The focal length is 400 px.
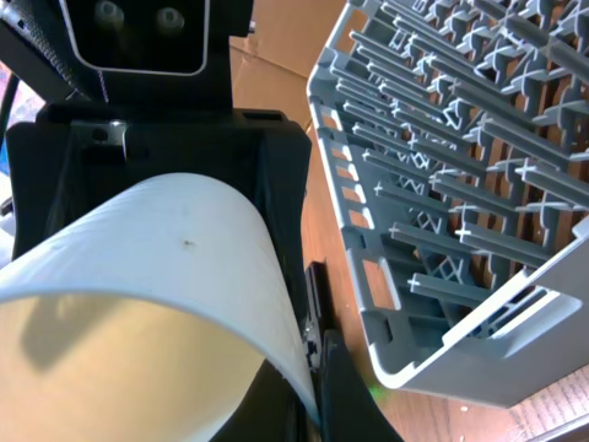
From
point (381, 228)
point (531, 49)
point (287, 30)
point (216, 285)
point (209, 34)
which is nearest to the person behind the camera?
point (216, 285)

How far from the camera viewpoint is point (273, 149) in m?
0.150

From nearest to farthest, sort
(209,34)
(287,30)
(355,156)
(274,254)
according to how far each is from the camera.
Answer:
(274,254) < (209,34) < (355,156) < (287,30)

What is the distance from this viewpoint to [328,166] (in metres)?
0.455

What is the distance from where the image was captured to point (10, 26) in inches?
7.52

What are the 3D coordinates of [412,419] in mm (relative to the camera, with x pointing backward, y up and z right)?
(-367, -185, 111)

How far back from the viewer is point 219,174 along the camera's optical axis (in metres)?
0.164

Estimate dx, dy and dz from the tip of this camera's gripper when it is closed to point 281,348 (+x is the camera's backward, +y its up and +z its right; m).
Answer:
(0.025, 0.012, -0.005)

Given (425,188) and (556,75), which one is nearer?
(556,75)

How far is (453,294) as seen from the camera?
1.018ft

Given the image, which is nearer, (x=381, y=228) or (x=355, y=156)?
(x=381, y=228)

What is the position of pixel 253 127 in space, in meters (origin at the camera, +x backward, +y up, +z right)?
(-0.157, 0.037, -0.016)

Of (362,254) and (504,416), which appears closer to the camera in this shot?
(504,416)

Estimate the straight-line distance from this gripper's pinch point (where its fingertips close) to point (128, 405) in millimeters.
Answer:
55

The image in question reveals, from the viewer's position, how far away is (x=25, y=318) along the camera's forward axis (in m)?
0.097

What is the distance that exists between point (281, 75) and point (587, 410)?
70.1 centimetres

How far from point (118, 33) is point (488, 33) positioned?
1.229ft

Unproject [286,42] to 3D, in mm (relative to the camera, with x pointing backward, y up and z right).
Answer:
(-730, 329, -14)

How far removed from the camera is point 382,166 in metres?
0.402

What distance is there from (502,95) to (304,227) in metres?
0.409

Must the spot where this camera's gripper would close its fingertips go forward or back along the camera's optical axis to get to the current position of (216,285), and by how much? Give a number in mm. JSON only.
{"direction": "back", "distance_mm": 25}

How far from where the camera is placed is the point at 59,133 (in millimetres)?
135

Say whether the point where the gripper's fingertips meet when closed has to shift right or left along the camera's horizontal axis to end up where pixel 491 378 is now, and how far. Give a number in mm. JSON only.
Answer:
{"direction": "right", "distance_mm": 124}

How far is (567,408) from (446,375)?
0.082m

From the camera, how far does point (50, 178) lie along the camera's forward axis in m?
0.126

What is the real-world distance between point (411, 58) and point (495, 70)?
0.170m

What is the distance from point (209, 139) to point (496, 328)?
0.196 meters
